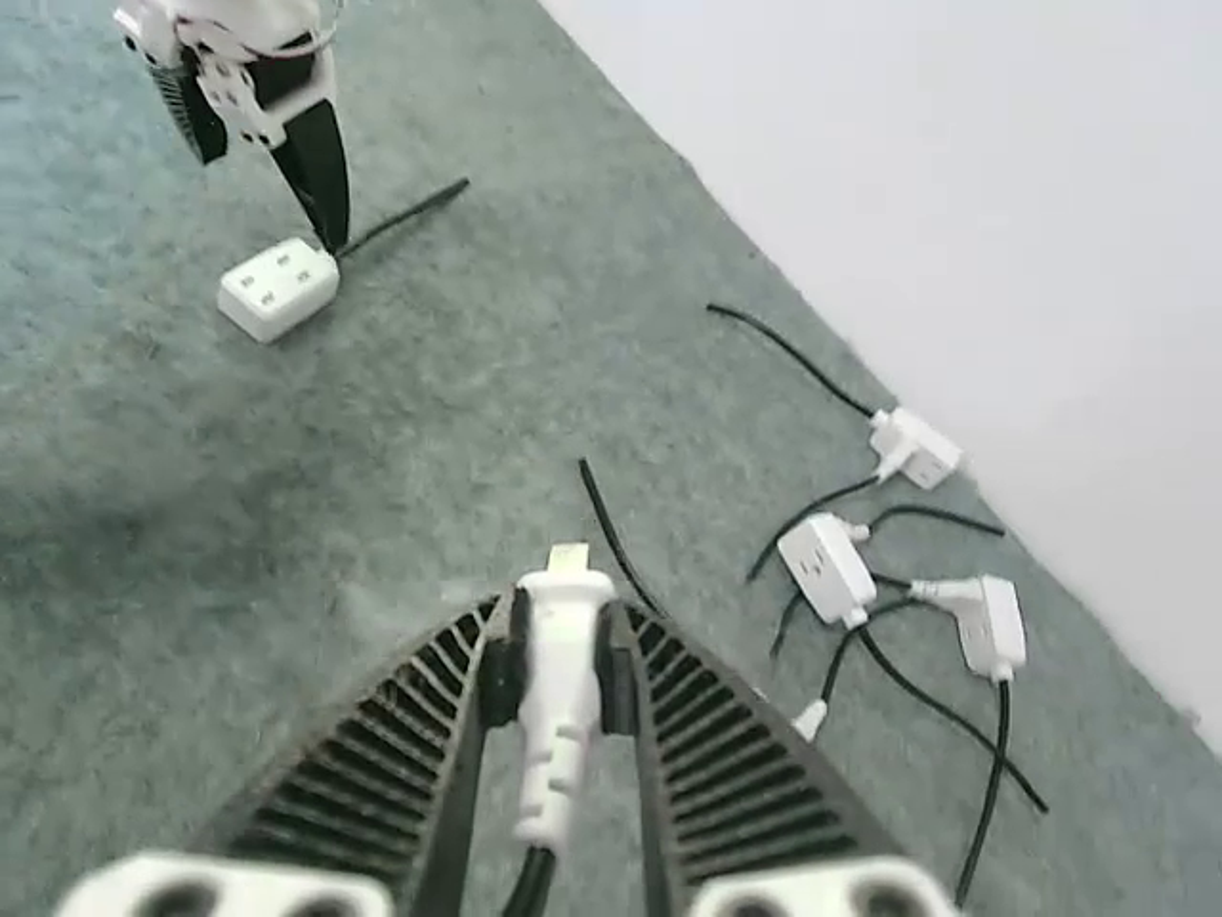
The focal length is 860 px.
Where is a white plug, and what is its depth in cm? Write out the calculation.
Pixel: (273, 291)
Edge pixels: (232, 318), (328, 256)
Apparent size = √((328 − 232)² + (318 − 256)²) = 114 px
Physical size ≈ 5.3 cm
Distance from the camera = focal length × physical size / apparent size = 860 × 5.3 / 114 = 40.0 cm
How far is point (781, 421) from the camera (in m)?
0.526
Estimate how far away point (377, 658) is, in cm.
33.6
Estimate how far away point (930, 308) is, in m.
0.558
